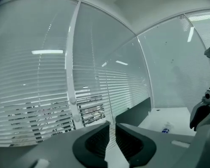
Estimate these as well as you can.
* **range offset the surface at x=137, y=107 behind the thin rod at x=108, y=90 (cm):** 10
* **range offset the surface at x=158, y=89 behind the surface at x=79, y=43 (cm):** 49
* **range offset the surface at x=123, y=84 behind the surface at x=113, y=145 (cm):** 23
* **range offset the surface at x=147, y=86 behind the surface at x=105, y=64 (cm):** 43
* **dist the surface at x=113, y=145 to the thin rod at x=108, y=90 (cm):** 43
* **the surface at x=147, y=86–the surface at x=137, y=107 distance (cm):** 56
